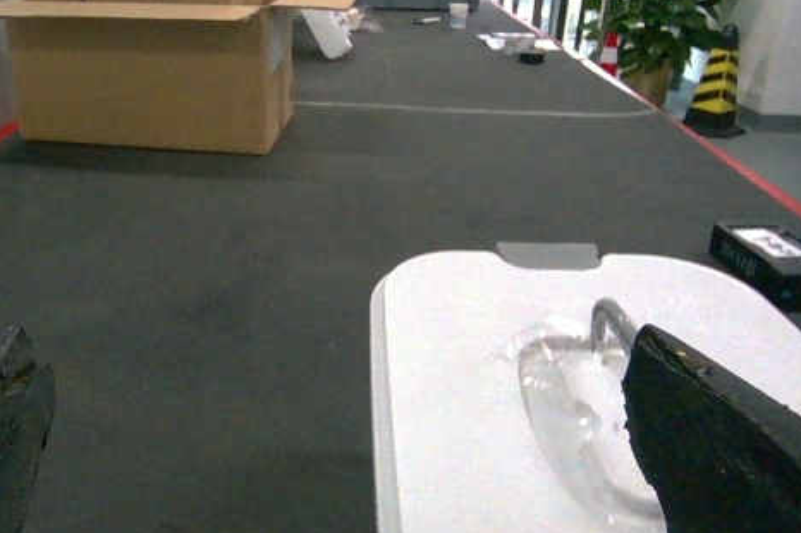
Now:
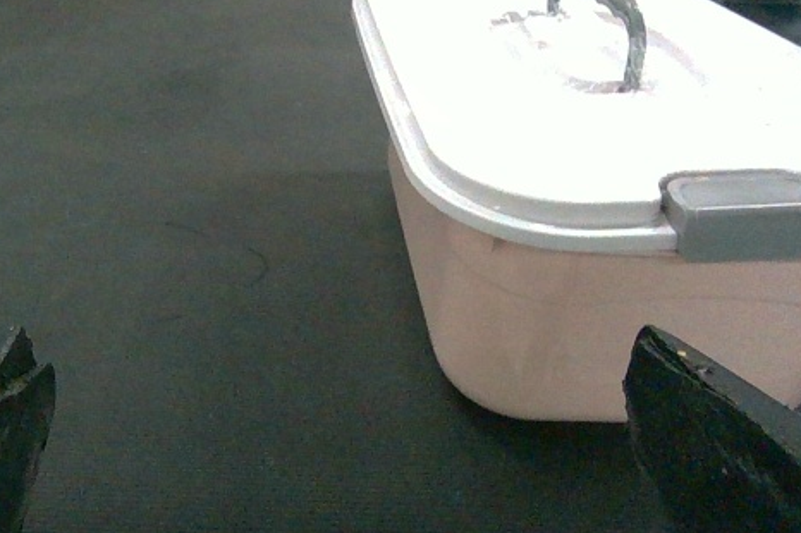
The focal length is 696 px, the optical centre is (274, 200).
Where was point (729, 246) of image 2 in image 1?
out of view
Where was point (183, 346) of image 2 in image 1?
out of view
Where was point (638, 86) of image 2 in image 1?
hidden
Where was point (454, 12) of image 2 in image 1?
[479, 339]
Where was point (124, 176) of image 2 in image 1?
[129, 445]
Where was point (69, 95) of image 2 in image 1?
[96, 318]
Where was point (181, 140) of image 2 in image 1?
[198, 392]
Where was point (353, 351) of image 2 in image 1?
out of view
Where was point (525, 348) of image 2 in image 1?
out of view
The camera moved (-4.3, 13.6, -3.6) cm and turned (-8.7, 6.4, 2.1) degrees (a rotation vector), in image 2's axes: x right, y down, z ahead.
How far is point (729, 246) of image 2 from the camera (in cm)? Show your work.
Match in image 1: out of view, so can't triangulate
Estimated depth ≈ 24.8 cm
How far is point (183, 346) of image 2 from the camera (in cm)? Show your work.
Match in image 1: out of view, so can't triangulate
Estimated depth ≈ 40.8 cm
